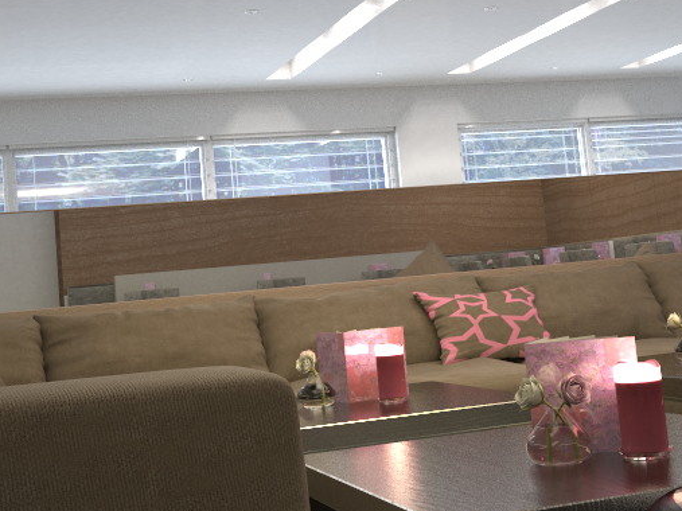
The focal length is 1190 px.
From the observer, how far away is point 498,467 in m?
1.67

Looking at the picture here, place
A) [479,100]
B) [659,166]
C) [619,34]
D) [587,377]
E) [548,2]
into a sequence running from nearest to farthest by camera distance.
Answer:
[587,377] < [548,2] < [619,34] < [479,100] < [659,166]

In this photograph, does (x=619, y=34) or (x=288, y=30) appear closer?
(x=288, y=30)

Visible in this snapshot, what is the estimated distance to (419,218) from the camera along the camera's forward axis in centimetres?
430

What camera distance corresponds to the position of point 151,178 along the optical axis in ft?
35.0

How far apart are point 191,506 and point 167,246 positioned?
3.25 m

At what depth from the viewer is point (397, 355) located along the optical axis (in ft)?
8.77

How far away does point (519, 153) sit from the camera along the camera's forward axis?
11762 millimetres

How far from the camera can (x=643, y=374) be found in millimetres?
1620

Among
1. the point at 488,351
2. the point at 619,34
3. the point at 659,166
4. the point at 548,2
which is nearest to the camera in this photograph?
the point at 488,351

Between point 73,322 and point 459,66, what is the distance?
7.26 metres

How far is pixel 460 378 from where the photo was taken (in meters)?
3.45

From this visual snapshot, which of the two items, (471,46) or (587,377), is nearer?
(587,377)

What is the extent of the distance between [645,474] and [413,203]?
282 cm

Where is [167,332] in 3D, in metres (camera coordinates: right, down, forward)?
(-0.53, 0.23, 3.68)

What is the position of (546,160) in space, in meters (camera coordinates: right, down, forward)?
(2.06, -0.95, 11.85)

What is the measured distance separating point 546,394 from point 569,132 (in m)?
10.4

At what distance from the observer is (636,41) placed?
9.94 meters

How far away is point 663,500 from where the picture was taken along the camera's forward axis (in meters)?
1.26

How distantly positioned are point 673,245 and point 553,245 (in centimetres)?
51

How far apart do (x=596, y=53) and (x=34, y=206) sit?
5.10m

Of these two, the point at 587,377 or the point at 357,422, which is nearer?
the point at 587,377

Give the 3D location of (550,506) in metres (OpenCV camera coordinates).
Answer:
(0.24, 0.28, 1.37)
